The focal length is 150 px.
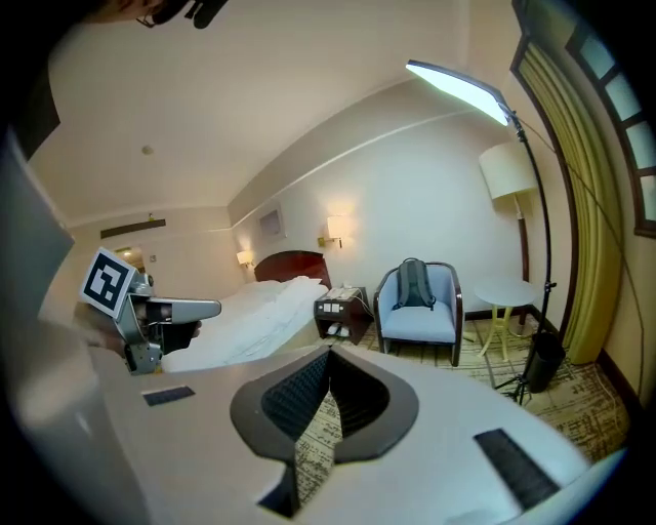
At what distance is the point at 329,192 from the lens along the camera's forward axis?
6.291 feet

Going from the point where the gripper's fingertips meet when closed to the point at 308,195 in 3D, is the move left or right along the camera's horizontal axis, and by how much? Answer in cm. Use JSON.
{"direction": "left", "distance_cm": 29.0}

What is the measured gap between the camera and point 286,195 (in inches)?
91.45

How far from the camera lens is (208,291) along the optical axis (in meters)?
2.98

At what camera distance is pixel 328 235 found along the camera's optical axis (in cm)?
208.1

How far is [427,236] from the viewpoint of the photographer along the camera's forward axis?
4.698 feet

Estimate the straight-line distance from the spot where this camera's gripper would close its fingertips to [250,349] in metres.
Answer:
1.40

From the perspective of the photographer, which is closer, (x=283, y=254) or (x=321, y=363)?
(x=321, y=363)

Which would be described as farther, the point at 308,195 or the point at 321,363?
the point at 308,195

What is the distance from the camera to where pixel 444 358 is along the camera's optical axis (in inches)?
40.27

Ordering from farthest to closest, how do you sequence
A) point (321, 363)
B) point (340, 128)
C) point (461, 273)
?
point (340, 128) > point (461, 273) > point (321, 363)

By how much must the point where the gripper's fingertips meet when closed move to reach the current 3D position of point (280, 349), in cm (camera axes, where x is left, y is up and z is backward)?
(47.8, -78.8, -130.6)

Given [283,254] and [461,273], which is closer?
[461,273]

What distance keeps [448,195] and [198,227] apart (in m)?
4.54

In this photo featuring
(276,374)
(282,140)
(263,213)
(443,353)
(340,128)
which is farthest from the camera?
(263,213)

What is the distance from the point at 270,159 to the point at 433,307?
320.3 cm

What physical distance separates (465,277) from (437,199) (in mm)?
856

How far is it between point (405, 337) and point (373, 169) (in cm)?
173.1

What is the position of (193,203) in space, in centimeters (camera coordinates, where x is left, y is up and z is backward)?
(310.0, 142.3, -273.8)

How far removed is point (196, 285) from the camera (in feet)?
9.10

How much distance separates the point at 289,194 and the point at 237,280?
2611 millimetres

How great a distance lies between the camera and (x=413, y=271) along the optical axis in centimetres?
135.5

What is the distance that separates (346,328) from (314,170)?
6.911 ft

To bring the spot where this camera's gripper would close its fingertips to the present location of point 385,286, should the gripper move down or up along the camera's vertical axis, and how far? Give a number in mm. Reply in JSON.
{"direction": "down", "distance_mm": 142}

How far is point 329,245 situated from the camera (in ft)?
6.92

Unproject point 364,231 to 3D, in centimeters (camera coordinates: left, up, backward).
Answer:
(-42.8, 41.1, -179.9)

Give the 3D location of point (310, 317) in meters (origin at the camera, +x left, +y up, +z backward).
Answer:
(0.225, -0.630, -1.821)
